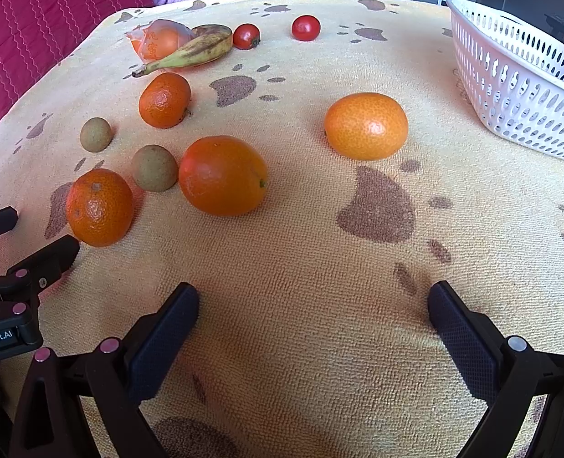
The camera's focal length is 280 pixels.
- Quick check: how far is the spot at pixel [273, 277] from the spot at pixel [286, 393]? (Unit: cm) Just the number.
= 4.9
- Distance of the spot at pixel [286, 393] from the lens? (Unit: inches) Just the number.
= 3.7
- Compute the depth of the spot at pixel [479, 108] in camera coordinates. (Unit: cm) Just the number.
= 14.5
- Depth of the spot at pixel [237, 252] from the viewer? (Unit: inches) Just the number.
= 5.0
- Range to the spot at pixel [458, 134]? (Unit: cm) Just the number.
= 15.4
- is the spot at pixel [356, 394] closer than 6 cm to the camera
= no
